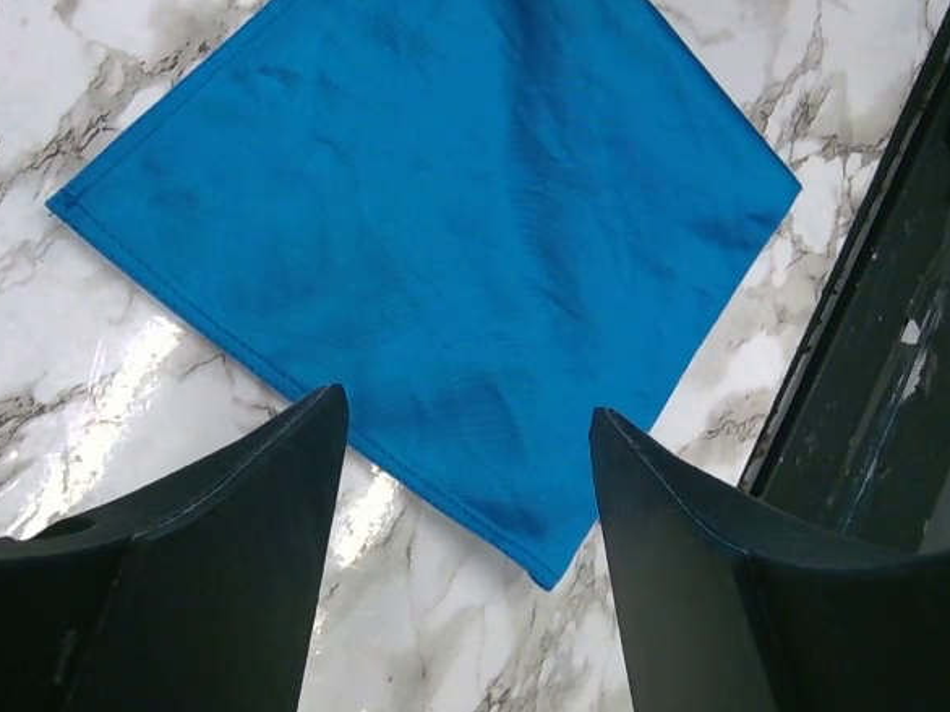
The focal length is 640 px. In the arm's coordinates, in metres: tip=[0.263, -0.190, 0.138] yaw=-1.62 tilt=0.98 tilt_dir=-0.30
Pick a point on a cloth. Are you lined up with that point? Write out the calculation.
Cloth: at (457, 190)
Going straight down, the gripper lands at: (375, 407)
Error right in the picture ≈ 0.034 m
Error up in the picture ≈ 0.092 m
Picture right, in the arm's axes = (cos(yaw), sin(yaw)) = (cos(-1.62), sin(-1.62)) = (-0.049, -0.999)
Picture up, in the arm's axes = (-sin(yaw), cos(yaw)) = (0.999, -0.049)
Move = error right × picture right + error up × picture up = 0.034 × (-0.049, -0.999) + 0.092 × (0.999, -0.049) = (0.090, -0.038) m
Target = tip + move = (0.263, -0.190) + (0.090, -0.038) = (0.353, -0.228) m
Length of the move = √(0.090² + (-0.038)²) = 0.098 m
Lined up (within 0.02 m)? 0.098 ≥ 0.02, so no
